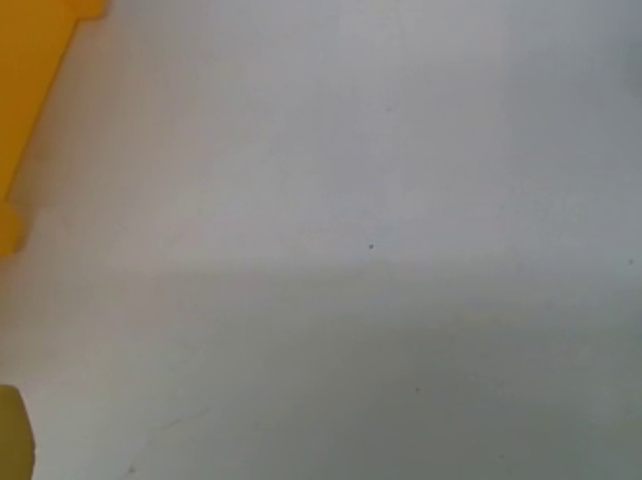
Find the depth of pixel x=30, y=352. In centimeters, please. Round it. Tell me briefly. That's 19 cm.
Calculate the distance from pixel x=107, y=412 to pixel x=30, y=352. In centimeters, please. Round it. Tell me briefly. Straight line: 3 cm.
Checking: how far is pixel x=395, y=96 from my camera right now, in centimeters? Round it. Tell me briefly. About 21 cm from the camera.
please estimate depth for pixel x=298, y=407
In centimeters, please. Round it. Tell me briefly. That's 17 cm.
